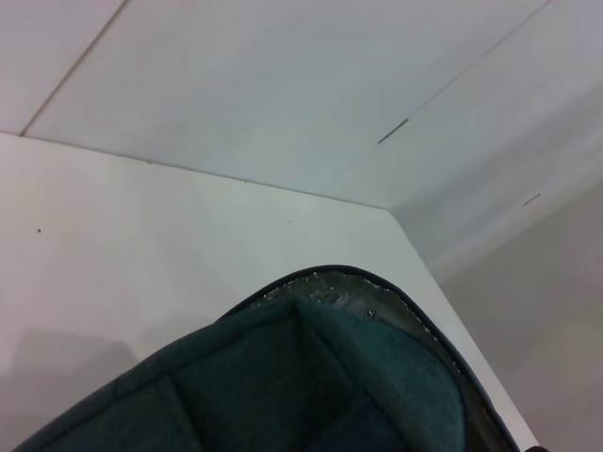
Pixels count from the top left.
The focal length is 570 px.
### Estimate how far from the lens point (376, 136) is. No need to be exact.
64 cm

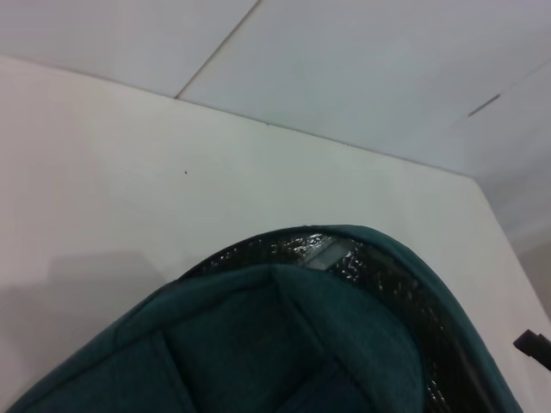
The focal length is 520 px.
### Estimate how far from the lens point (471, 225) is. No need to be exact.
79 cm

